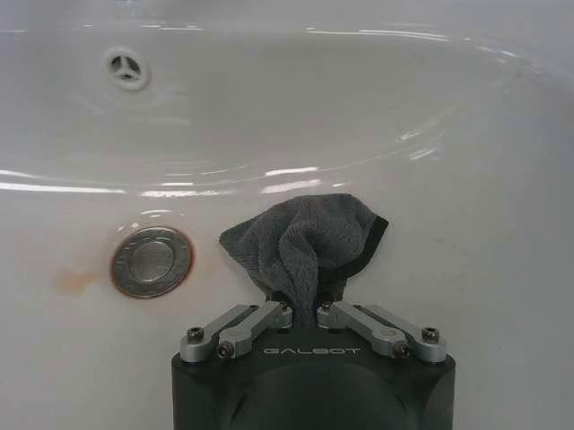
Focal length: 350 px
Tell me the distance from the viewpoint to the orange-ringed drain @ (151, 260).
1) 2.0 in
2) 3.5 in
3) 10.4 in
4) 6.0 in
3
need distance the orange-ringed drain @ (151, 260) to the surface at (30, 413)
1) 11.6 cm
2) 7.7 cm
1
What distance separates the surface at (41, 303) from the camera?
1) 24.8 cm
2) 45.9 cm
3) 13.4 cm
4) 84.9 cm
1
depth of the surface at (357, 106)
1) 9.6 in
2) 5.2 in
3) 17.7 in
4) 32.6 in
1
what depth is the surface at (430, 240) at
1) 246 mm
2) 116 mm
1
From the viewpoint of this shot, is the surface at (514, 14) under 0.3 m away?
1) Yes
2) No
1
